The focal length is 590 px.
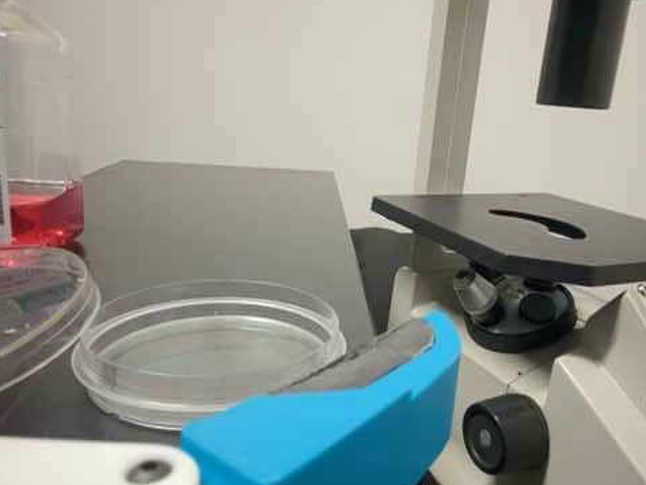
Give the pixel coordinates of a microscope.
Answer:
[584, 337]

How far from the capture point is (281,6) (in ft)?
2.856

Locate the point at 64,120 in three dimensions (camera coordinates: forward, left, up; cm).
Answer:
(35.3, 14.6, 6.9)

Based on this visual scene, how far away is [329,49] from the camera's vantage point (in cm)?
88.0

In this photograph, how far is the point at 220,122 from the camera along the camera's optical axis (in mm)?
929

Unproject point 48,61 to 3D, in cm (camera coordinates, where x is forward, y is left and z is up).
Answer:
(33.4, 14.6, 9.7)

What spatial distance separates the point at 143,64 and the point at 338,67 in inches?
11.52

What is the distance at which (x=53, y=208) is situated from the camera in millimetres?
339

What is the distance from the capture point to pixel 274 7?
872mm

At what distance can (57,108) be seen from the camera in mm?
344

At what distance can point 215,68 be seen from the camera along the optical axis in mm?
907

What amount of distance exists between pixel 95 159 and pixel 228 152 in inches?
8.35

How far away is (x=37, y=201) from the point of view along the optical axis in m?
0.327

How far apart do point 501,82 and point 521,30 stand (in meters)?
0.069

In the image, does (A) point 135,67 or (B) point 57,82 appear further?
(A) point 135,67

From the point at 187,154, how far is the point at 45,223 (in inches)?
24.79

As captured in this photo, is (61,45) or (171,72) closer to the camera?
(61,45)
